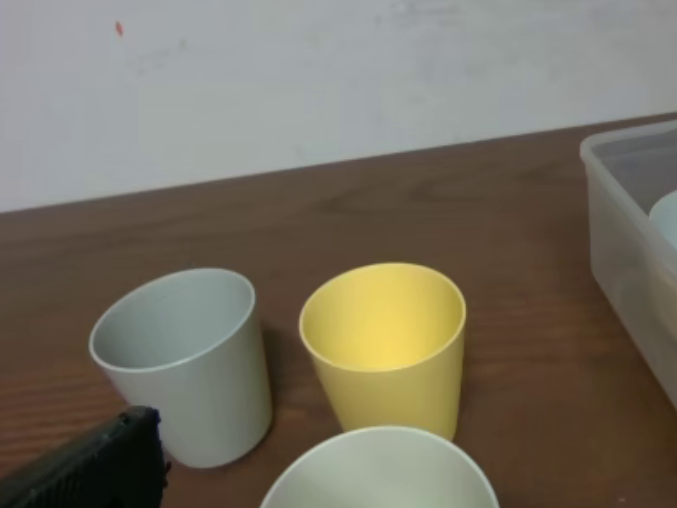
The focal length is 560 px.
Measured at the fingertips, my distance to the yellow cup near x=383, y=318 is 8.1 inches.
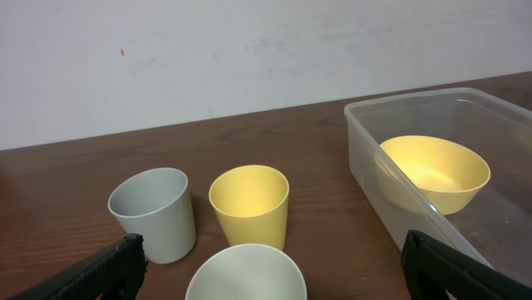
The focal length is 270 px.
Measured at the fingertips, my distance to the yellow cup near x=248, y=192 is 8.1 inches.
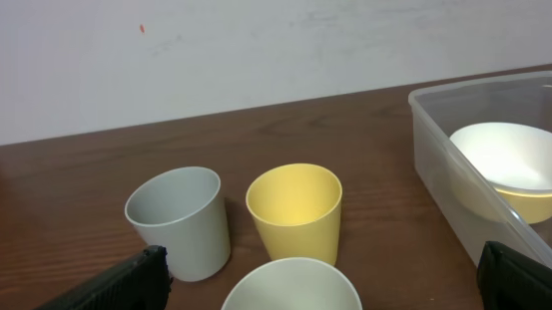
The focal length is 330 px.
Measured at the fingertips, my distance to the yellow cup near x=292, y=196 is 8.1 inches.
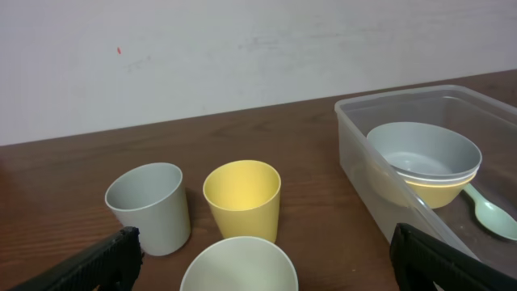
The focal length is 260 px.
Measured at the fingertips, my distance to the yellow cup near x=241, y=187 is 8.1 inches.
